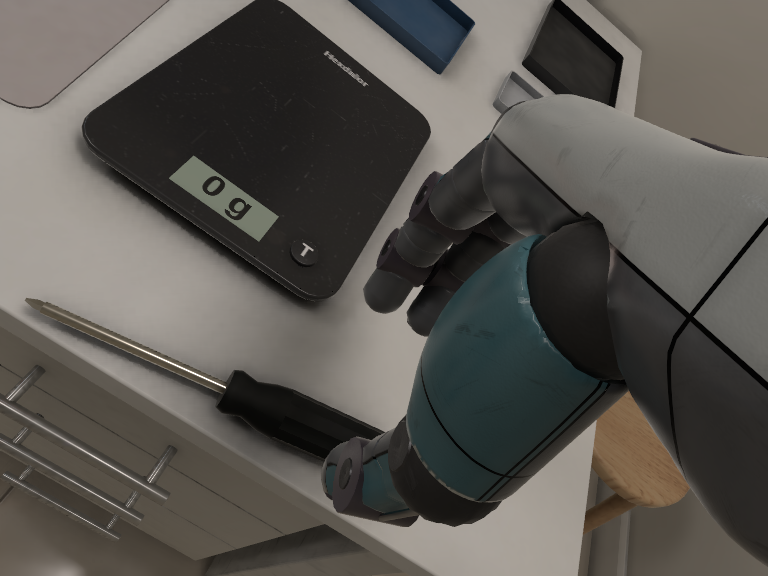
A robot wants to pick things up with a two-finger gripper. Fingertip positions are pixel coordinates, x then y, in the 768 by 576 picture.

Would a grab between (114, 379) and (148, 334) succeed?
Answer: Yes

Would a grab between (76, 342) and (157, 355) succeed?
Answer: No

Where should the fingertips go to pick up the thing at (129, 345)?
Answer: [[113, 379], [143, 330]]

